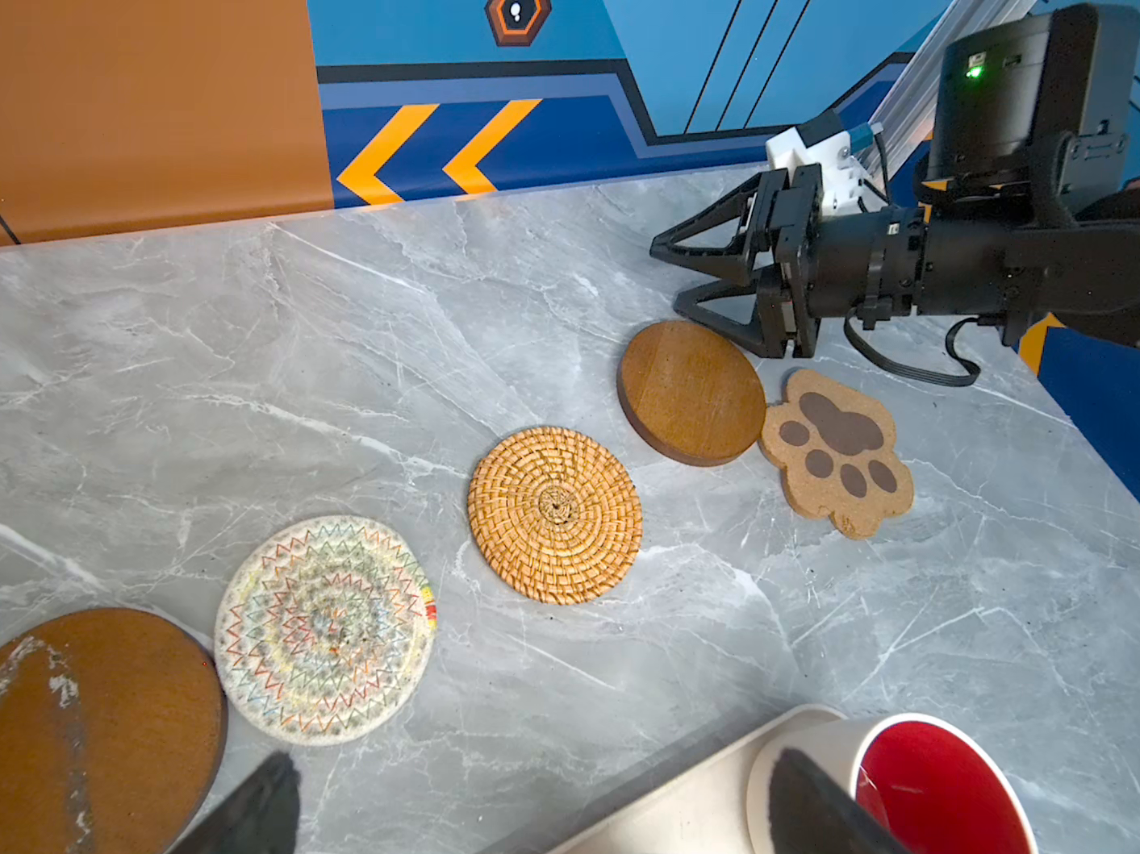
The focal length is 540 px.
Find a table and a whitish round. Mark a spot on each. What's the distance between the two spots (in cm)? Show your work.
Table: pixel (117, 377), depth ~ 31.2 cm
Whitish round: pixel (325, 630), depth ~ 27.2 cm
Offset across the image ~ 18.4 cm
Depth offset = 31.2 - 27.2 = 4.0 cm
Distance = sqrt(offset across the image**2 + depth offset**2) = sqrt(18.4**2 + 4.0**2) = 18.8 cm
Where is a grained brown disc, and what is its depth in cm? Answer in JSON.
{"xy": [691, 392], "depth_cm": 38.0}
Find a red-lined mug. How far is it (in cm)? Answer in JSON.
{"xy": [946, 820], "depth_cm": 24.3}
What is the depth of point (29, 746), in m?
0.225
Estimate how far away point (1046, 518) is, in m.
0.416
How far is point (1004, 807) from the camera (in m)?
0.226
